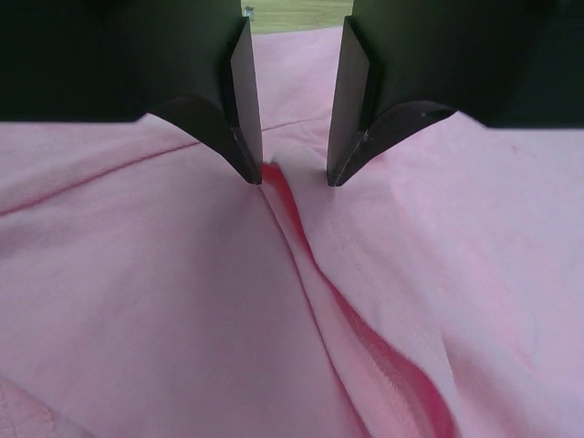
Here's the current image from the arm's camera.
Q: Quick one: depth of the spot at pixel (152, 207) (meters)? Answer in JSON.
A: {"answer_m": 0.139}
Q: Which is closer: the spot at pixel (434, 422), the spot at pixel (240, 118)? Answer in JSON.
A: {"answer": "spot at pixel (240, 118)"}
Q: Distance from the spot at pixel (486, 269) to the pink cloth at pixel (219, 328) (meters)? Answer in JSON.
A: {"answer_m": 0.150}
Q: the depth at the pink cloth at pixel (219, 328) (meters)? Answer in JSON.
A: {"answer_m": 0.122}
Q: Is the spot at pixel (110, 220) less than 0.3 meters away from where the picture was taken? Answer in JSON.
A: {"answer": true}
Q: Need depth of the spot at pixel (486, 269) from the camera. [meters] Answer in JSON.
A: {"answer_m": 0.194}
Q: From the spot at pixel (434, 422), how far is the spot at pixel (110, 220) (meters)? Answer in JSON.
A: {"answer_m": 0.137}
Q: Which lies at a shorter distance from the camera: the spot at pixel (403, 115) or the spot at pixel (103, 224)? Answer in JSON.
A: {"answer": "spot at pixel (403, 115)"}
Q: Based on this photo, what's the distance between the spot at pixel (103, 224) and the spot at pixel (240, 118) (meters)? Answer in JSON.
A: {"answer_m": 0.071}
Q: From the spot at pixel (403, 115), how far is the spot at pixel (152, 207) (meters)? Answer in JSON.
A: {"answer_m": 0.102}
